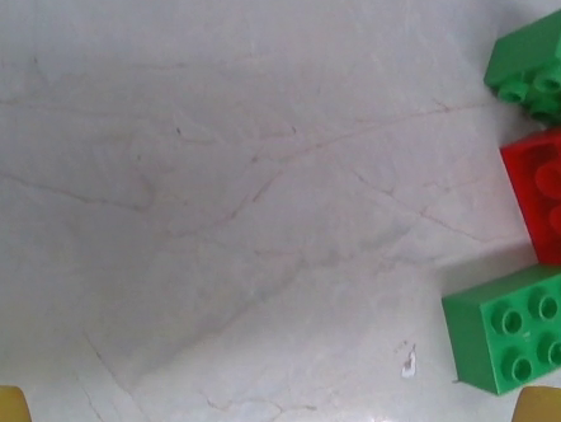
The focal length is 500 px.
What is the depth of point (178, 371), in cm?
14.7
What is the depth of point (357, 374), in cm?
16.7
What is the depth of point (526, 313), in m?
0.166
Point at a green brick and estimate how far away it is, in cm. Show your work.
Position in the image: (518, 327)
Edges: (506, 278), (539, 375)
Size in the image = √((539 - 506)² + (375 - 278)²) = 102 px
True size ≈ 3.4 cm
Depth = focal length × true size / size in the image = 500 × 3.4 / 102 = 16.7 cm
